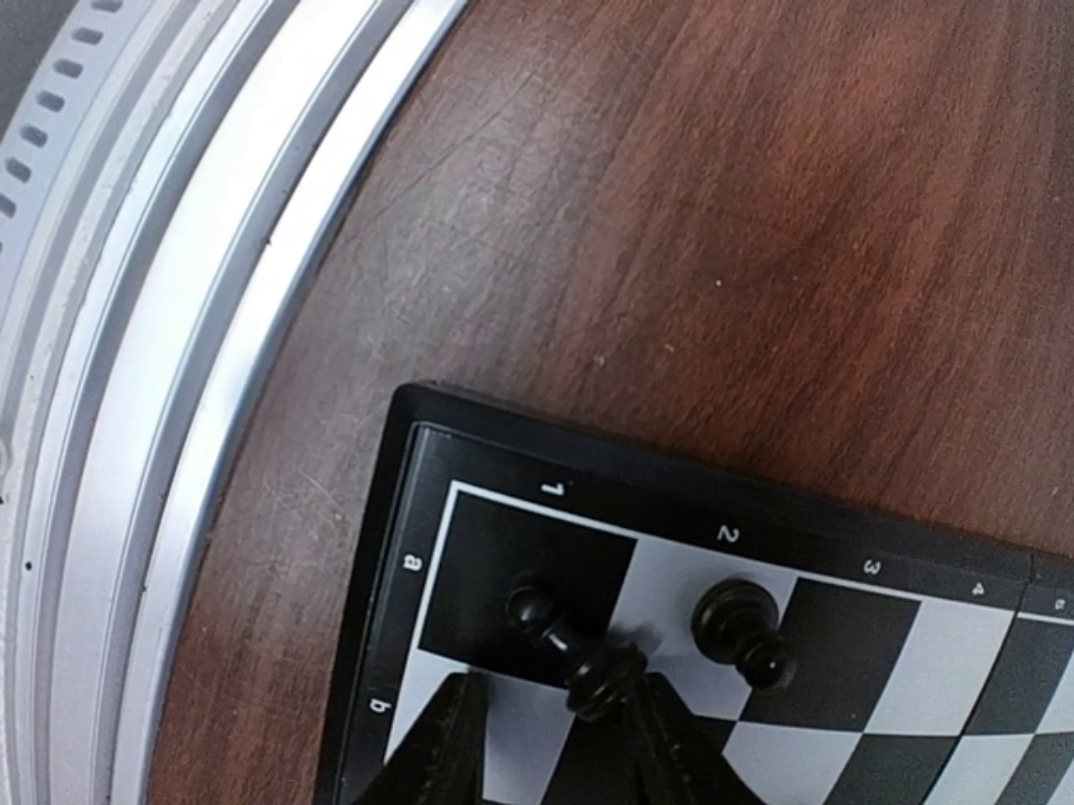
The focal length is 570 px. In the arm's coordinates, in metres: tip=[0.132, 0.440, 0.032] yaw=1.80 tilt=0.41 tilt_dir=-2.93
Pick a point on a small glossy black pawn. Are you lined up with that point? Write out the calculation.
Small glossy black pawn: at (601, 675)
Spot straight below the gripper: (555, 697)
Offset right in the image ≈ 0.007 m
Offset up in the image ≈ 0.010 m
Image right, in the arm's axes = (cos(yaw), sin(yaw)) = (cos(1.80), sin(1.80)) = (-0.227, 0.974)
Image up, in the arm's axes = (-sin(yaw), cos(yaw)) = (-0.974, -0.227)
Move = offset right × image right + offset up × image up = 0.007 × (-0.227, 0.974) + 0.010 × (-0.974, -0.227) = (-0.011, 0.005) m
Goal = tip + move = (0.132, 0.440) + (-0.011, 0.005) = (0.121, 0.445) m
Distance to move = √((-0.011)² + 0.005²) = 0.012 m
Lined up (within 0.02 m)? 0.012 < 0.02, so yes
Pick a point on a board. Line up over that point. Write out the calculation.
Board: at (930, 636)
Spot straight below the gripper: (555, 697)
Offset right in the image ≈ 0.079 m
Offset up in the image ≈ 0.003 m
Image right, in the arm's axes = (cos(yaw), sin(yaw)) = (cos(1.80), sin(1.80)) = (-0.227, 0.974)
Image up, in the arm's axes = (-sin(yaw), cos(yaw)) = (-0.974, -0.227)
Move = offset right × image right + offset up × image up = 0.079 × (-0.227, 0.974) + 0.003 × (-0.974, -0.227) = (-0.021, 0.076) m
Goal = tip + move = (0.132, 0.440) + (-0.021, 0.076) = (0.111, 0.516) m
Distance to move = √((-0.021)² + 0.076²) = 0.079 m
Lined up already (within 0.02 m)? 0.079 ≥ 0.02, so no
